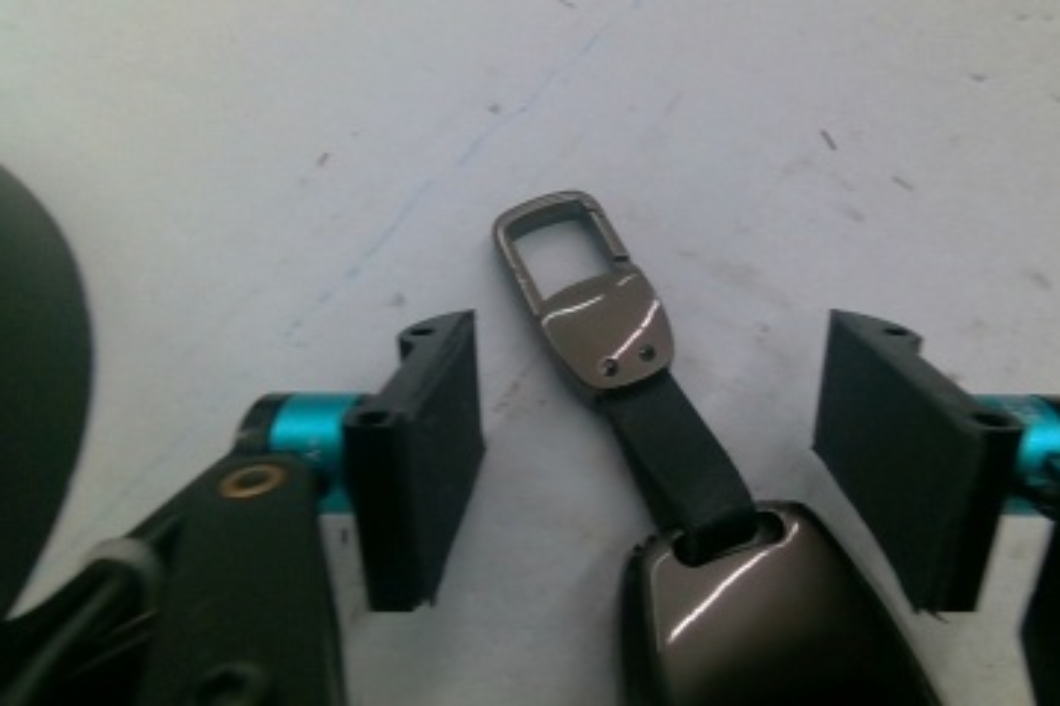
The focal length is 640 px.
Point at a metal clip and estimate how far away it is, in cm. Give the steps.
Position in the image: (602, 316)
Edge pixels: (533, 316), (635, 265)
Apparent span = sqrt((635 - 533)^2 + (316 - 265)^2) = 114 px
Physical span ≈ 2.0 cm
Distance from the camera = focal length * physical span / apparent span = 640 * 2.0 / 114 = 11.2 cm
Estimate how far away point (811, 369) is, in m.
0.115
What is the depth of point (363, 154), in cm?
13.0
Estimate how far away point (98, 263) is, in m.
0.116
